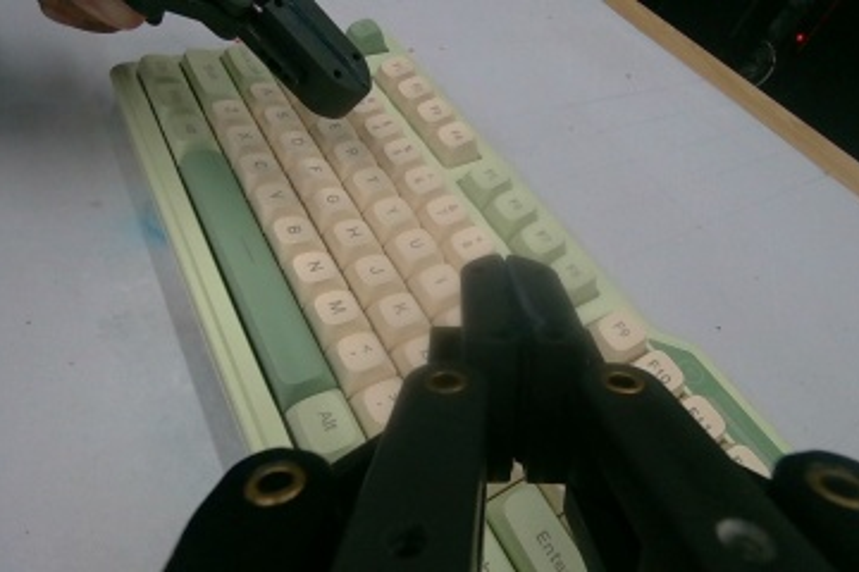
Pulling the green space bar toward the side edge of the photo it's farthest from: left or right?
right
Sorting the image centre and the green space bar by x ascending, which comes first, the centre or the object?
the object
